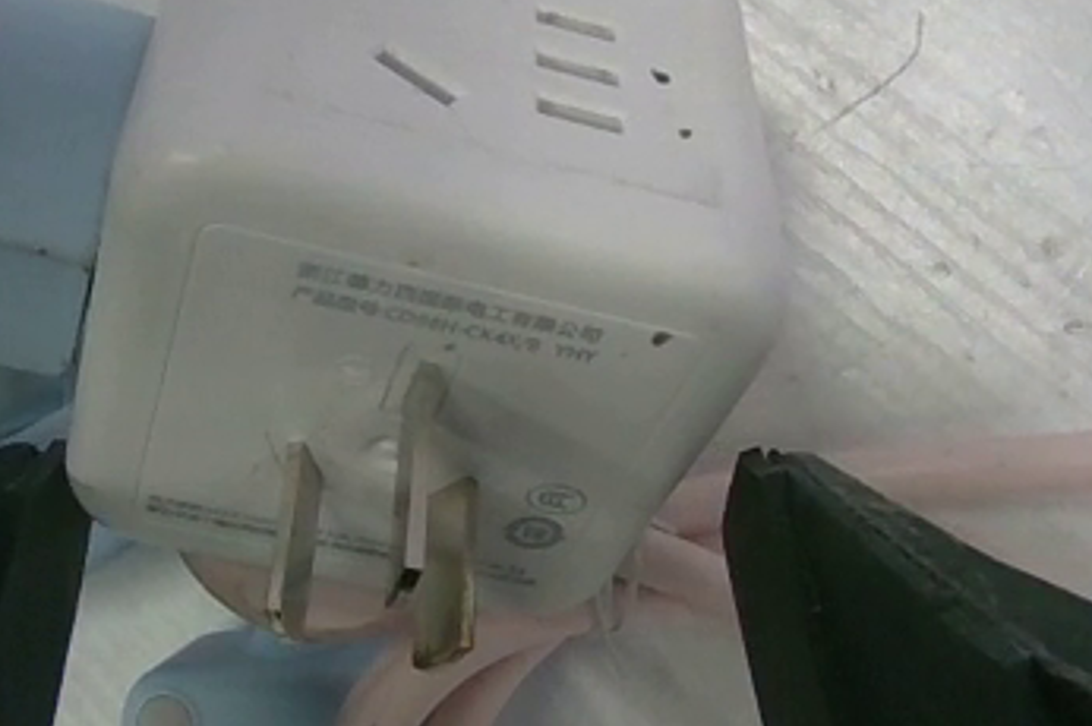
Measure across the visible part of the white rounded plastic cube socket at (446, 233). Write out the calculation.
True span: about 5.3 cm
Opposite edges: (121, 141), (773, 327)
Apparent span = sqrt((773 - 121)^2 + (327 - 141)^2) = 678 px
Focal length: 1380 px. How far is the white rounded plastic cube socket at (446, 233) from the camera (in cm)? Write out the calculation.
Distance = focal length * true span / apparent span = 1380 * 5.3 / 678 = 10.8 cm
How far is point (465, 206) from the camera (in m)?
0.104
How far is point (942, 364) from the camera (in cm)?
17.9
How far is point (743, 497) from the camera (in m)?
0.147
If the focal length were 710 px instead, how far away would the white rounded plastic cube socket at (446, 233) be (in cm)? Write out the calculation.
Distance = focal length * true span / apparent span = 710 * 5.3 / 678 = 5.6 cm
